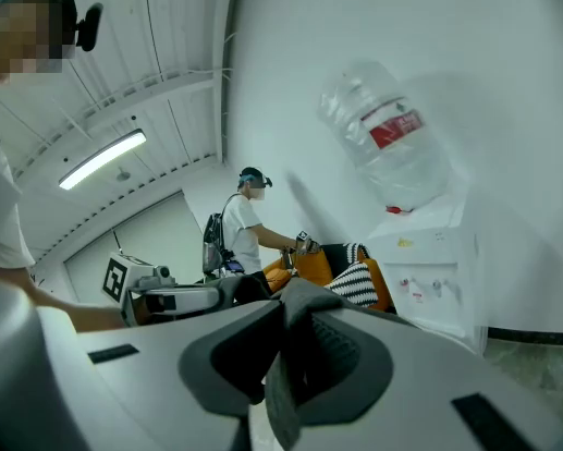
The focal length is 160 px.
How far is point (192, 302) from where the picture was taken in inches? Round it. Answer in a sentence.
It's about 7 inches away.
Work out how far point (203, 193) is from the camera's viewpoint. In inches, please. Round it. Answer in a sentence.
The camera is 124 inches from point (203, 193).
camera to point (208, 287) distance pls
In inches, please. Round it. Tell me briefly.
Estimated at 8 inches.
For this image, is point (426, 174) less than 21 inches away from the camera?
yes
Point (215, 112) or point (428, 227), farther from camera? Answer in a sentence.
The more distant is point (215, 112).
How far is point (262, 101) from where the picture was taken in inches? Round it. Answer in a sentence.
Its depth is about 49 inches.
